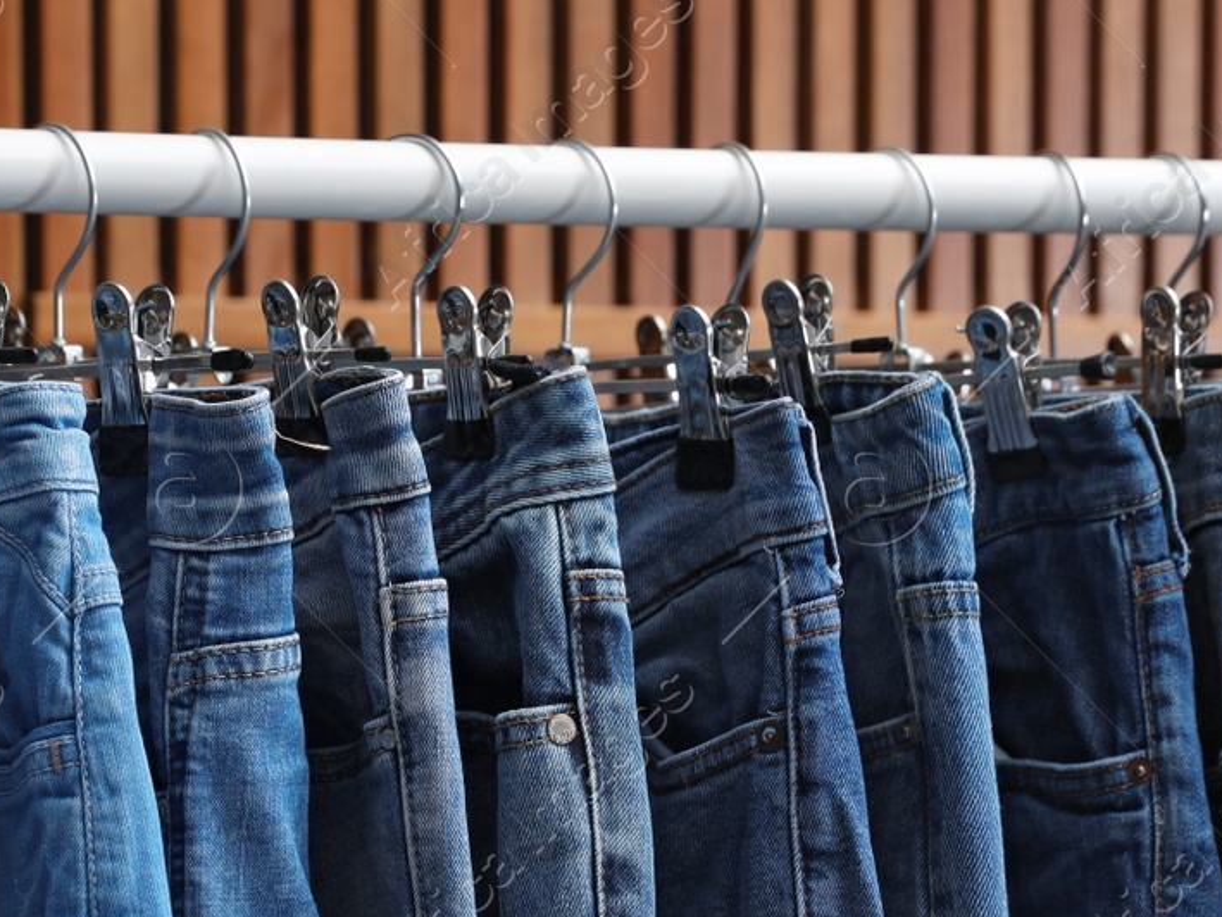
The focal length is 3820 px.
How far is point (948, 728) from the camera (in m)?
1.03
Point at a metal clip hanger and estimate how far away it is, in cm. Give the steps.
Pixel: (464, 381)
Opposite edges: (455, 285), (473, 461)
Size in pixels = sqrt((473 - 455)^2 + (461 - 285)^2) = 177 px
Physical size ≈ 4.8 cm
Depth = focal length * physical size / size in pixels = 3820 * 4.8 / 177 = 103.6 cm
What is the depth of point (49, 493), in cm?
97.7
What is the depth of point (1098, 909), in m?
1.06
